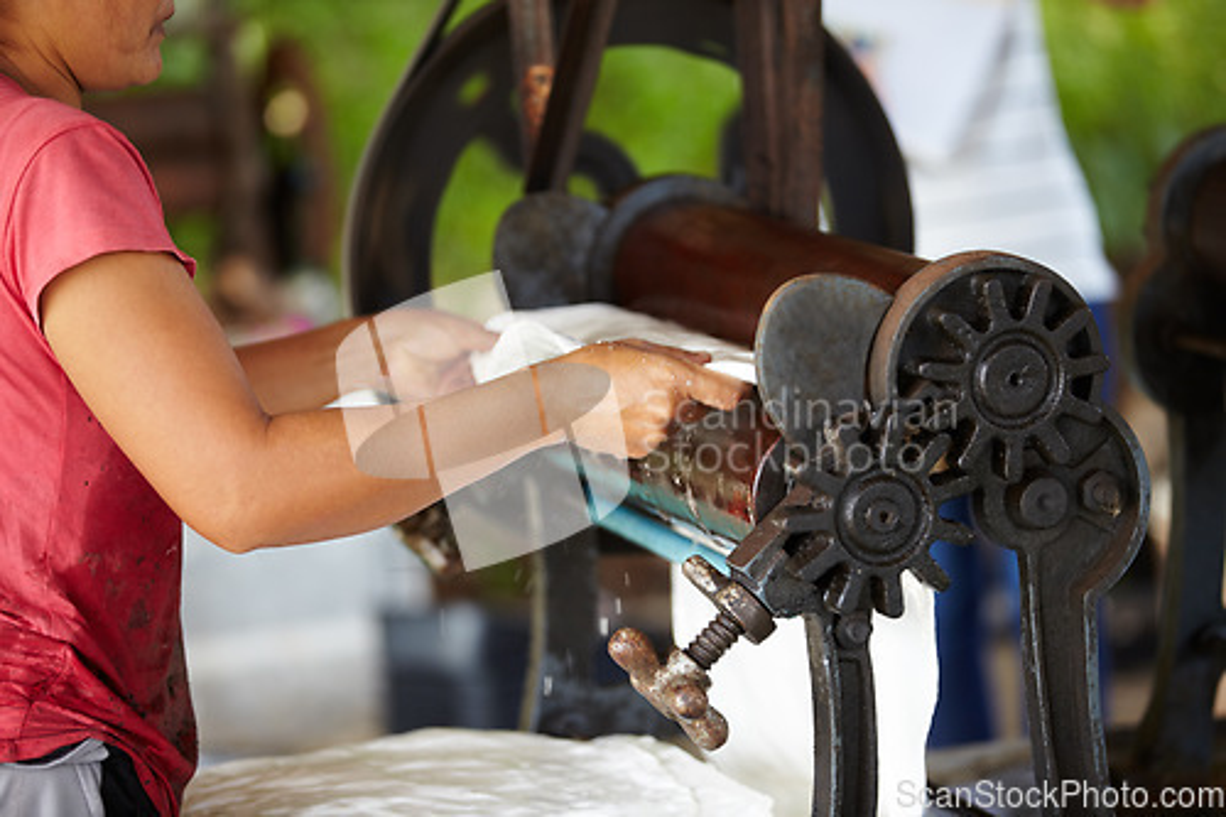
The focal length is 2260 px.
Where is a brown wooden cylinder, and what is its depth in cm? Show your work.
Location: (731, 266)
Edges: (614, 266), (925, 261)
Size in the image = √((925 − 614)² + (266 − 261)²) = 311 px
Actual size ≈ 29.0 cm
Distance = focal length × actual size / size in the image = 2260 × 29.0 / 311 = 210.7 cm
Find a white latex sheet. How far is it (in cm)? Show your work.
Location: (474, 778)
Edges: (190, 788), (758, 793)
Size in the image = √((758 − 190)² + (793 − 788)²) = 568 px
Actual size ≈ 50.1 cm
Distance = focal length × actual size / size in the image = 2260 × 50.1 / 568 = 199.3 cm
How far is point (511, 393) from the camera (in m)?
1.75
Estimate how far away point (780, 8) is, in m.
2.20
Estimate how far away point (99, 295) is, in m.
1.65
